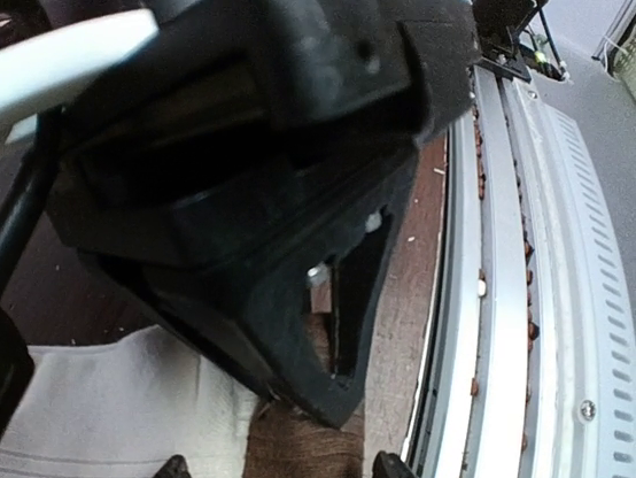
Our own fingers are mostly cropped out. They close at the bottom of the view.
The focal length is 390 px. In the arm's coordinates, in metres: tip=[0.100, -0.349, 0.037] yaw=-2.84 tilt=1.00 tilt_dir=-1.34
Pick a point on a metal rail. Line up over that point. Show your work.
Metal rail: at (510, 333)
Spot straight below the gripper: (280, 474)
Error right in the image ≈ 0.108 m
Error up in the image ≈ 0.054 m
Image right, in the arm's axes = (cos(yaw), sin(yaw)) = (cos(-2.84), sin(-2.84)) = (-0.955, -0.297)
Image up, in the arm's axes = (-sin(yaw), cos(yaw)) = (0.297, -0.955)
Move = error right × image right + error up × image up = 0.108 × (-0.955, -0.297) + 0.054 × (0.297, -0.955) = (-0.087, -0.084) m
Goal = tip + move = (0.100, -0.349) + (-0.087, -0.084) = (0.013, -0.433) m
Length of the move = √((-0.087)² + (-0.084)²) = 0.121 m
Lined up before the move (within 0.02 m)? 0.121 ≥ 0.02, so no
